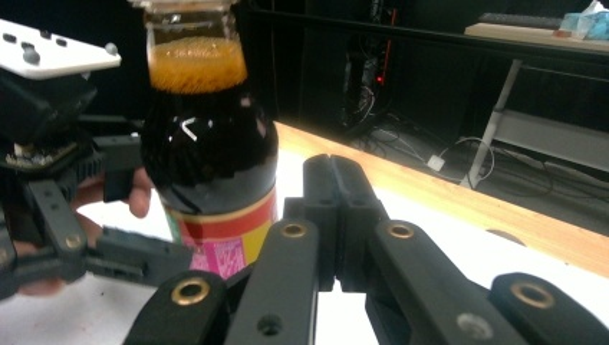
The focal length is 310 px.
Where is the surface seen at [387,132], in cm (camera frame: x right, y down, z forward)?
(55.3, -25.5, 198.7)

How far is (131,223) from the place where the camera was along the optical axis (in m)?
0.319

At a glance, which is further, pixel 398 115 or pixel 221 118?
pixel 398 115

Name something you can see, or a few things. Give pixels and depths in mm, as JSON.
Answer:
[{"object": "bottle", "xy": [208, 160], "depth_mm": 125}]

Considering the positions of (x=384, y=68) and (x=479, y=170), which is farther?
(x=384, y=68)

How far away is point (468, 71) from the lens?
1429mm

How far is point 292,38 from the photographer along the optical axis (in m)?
1.276

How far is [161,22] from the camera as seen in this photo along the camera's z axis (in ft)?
0.354

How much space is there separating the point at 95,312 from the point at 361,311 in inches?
8.13

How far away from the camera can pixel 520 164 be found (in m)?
1.688

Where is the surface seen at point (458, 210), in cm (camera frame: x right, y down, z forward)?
(19.0, 4.5, 37.0)

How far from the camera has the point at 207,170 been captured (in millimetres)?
127

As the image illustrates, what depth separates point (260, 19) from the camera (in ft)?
4.000

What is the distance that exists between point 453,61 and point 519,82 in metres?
0.305

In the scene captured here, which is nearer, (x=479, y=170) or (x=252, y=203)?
(x=252, y=203)

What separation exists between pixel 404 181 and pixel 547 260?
0.174m

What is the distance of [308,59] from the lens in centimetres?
133.0

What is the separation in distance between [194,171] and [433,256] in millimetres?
97
